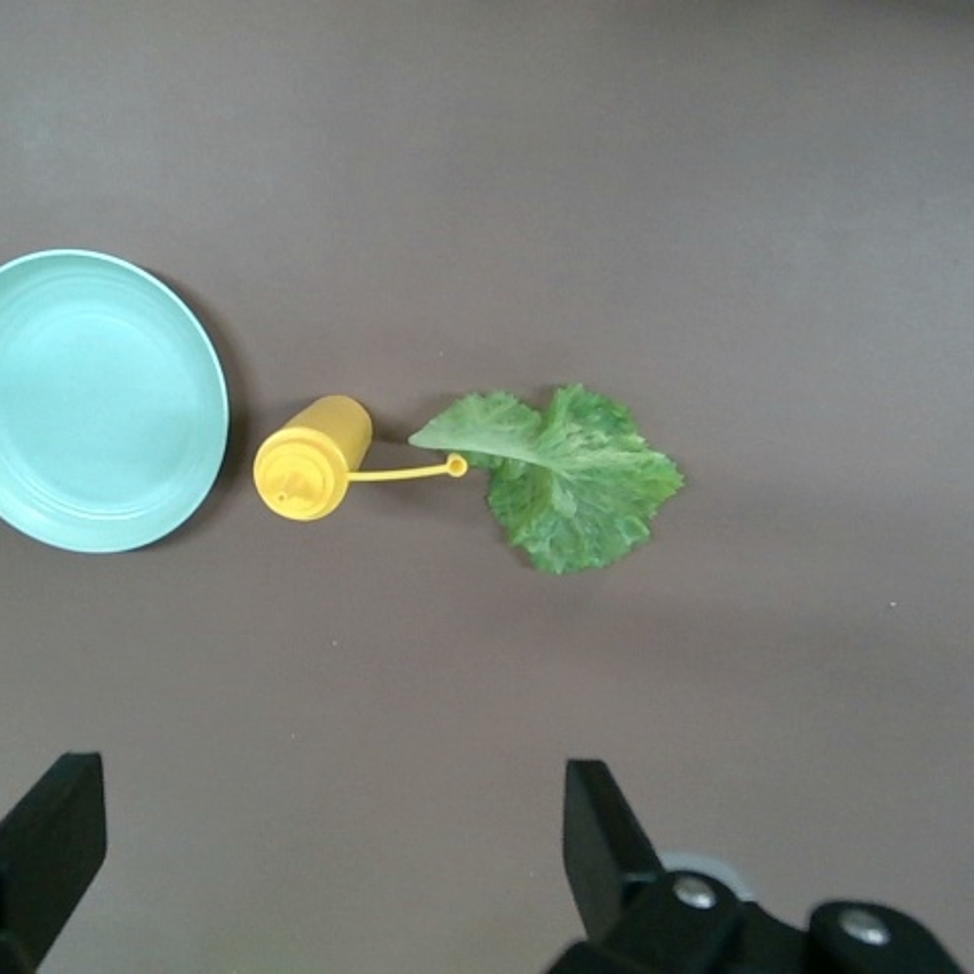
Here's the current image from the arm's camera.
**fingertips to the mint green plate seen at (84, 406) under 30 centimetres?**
no

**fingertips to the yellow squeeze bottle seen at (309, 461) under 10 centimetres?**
no

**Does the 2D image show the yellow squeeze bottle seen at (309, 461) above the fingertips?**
yes

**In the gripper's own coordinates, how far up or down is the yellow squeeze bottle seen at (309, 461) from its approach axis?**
4.8 centimetres up

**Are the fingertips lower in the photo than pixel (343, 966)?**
no

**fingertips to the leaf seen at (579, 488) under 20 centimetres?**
no

